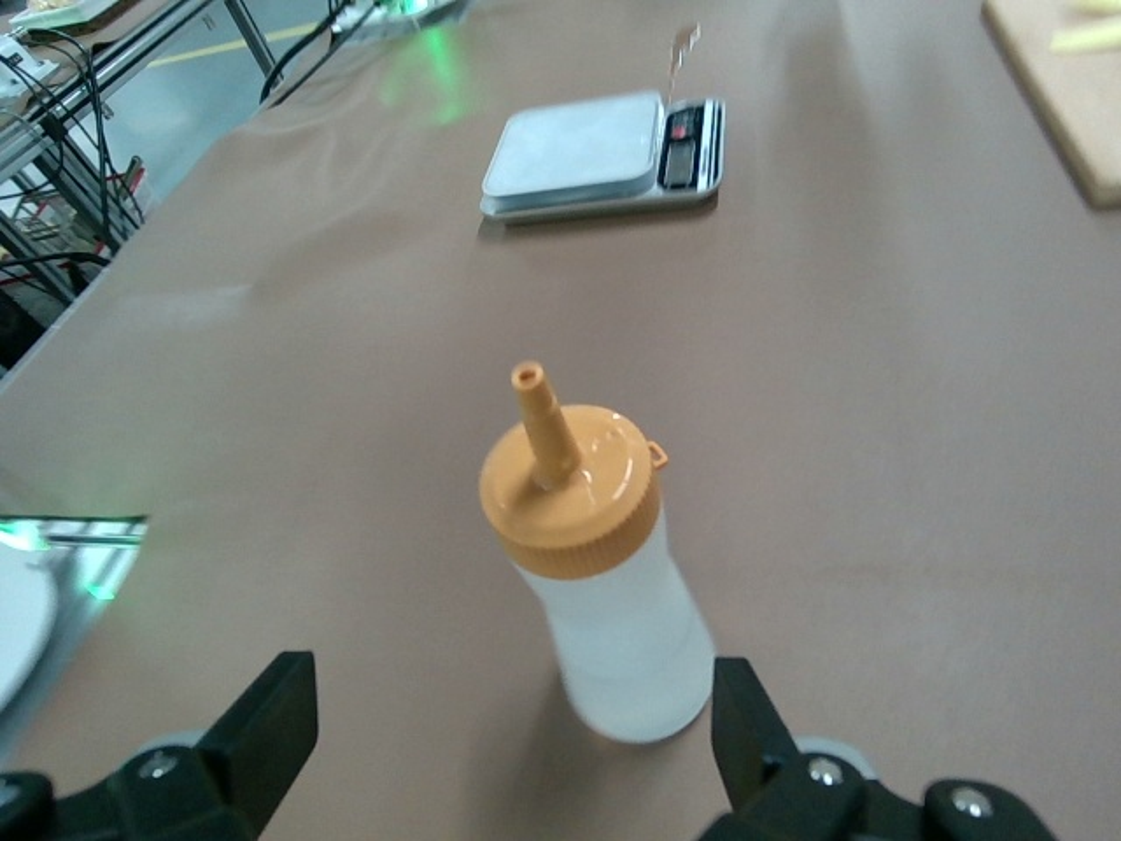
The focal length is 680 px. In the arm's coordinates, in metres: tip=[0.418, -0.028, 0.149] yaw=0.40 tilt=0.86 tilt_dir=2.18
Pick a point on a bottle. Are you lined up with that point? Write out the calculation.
Bottle: at (570, 494)
Where the gripper would land if lowered vertically: (627, 808)
Offset right in the picture ≈ 0.014 m (measured in the arm's xy plane; from this camera angle, the point appears left of the landing spot)
Offset up in the picture ≈ 0.049 m
Picture right, in the arm's axes = (cos(yaw), sin(yaw)) = (cos(0.40), sin(0.40)) = (0.921, 0.389)
Picture up, in the arm's axes = (-sin(yaw), cos(yaw)) = (-0.389, 0.921)
Move = offset right × picture right + offset up × picture up = 0.014 × (0.921, 0.389) + 0.049 × (-0.389, 0.921) = (-0.006, 0.051) m
Target = tip + move = (0.418, -0.028) + (-0.006, 0.051) = (0.412, 0.023) m
Distance to move = √((-0.006)² + 0.051²) = 0.051 m
Lined up (within 0.02 m)? 0.051 ≥ 0.02, so no
